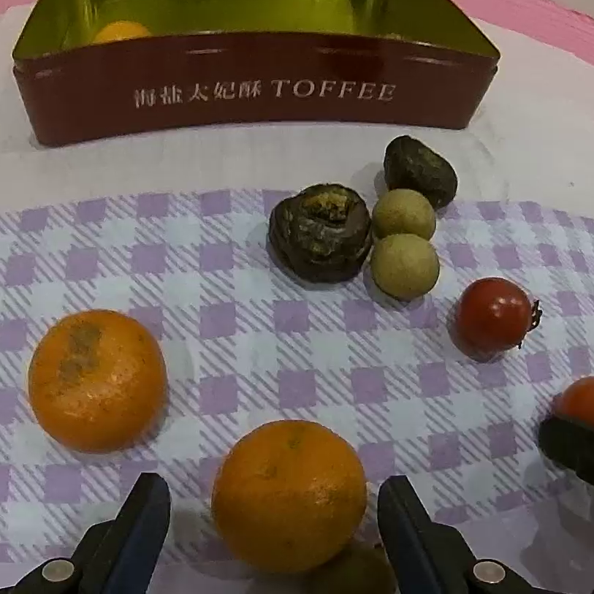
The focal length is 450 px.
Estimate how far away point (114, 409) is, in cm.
11.3
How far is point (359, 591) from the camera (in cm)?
11.0
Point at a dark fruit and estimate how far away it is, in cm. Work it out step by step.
Location: (320, 231)
Endpoints: (269, 233), (370, 233)
Apparent size = 370 - 269 = 101 px
Physical size: about 3.6 cm
Depth = focal length * physical size / apparent size = 450 * 3.6 / 101 = 16.0 cm
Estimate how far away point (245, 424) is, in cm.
14.2
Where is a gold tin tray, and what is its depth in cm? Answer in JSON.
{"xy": [247, 57], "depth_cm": 15.6}
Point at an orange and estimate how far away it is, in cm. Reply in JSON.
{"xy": [291, 485], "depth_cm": 10.7}
